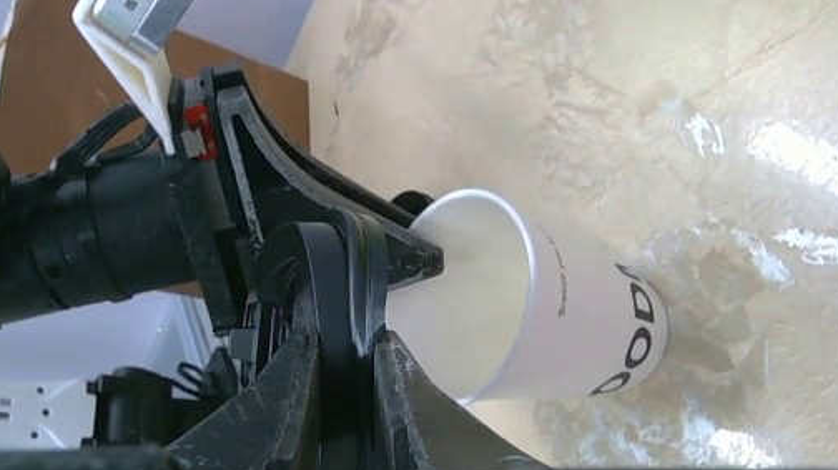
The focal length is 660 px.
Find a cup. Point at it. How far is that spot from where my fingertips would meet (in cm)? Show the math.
Where the fingertips would meet: at (349, 341), depth: about 14.9 cm
Cup: at (532, 314), depth: about 22.9 cm
Forward = object depth - fingertip depth = 22.9 - 14.9 = 8.0 cm
Right of the fingertips: about 6.3 cm
Down from the fingertips: about 0.0 cm
Total distance = sqrt(forward^2 + right^2 + down^2) = sqrt(8.0^2 + 6.3^2 + 0.0^2) = 10.2 cm
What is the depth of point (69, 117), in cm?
50.2
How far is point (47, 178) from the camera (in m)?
0.247
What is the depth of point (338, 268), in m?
0.151
